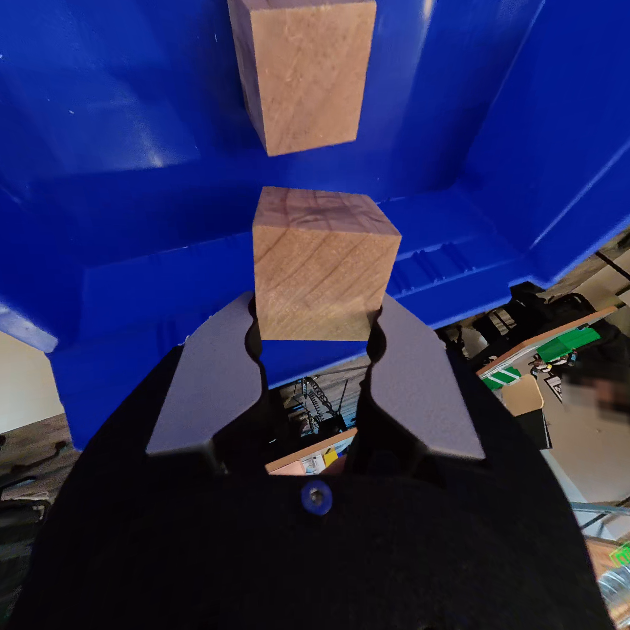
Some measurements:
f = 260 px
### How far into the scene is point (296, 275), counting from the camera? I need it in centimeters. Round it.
10 cm

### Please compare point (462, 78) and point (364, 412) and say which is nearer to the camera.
Point (364, 412)

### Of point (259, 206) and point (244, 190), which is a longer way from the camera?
Point (244, 190)

